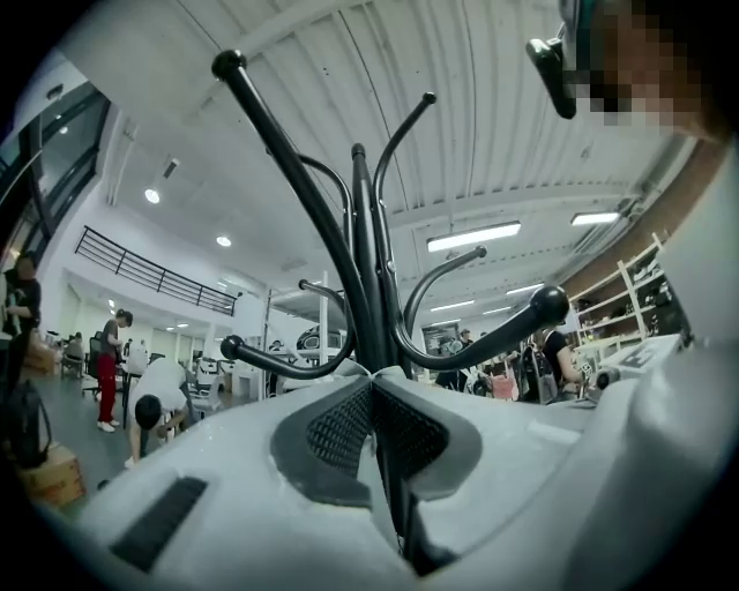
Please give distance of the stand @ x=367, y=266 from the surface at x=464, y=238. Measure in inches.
They're about 83.3 in apart.
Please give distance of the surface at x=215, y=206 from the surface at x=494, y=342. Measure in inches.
They're about 100.2 in apart.
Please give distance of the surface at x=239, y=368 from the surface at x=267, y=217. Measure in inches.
They're about 189.6 in apart.
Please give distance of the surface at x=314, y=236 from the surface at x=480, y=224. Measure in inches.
They're about 91.4 in apart.
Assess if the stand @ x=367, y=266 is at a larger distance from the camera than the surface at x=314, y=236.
No
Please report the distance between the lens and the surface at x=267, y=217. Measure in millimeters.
The depth is 1803 mm.
